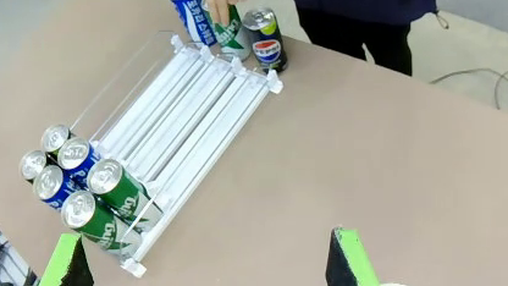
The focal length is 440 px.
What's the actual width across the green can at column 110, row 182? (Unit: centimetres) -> 4.8cm
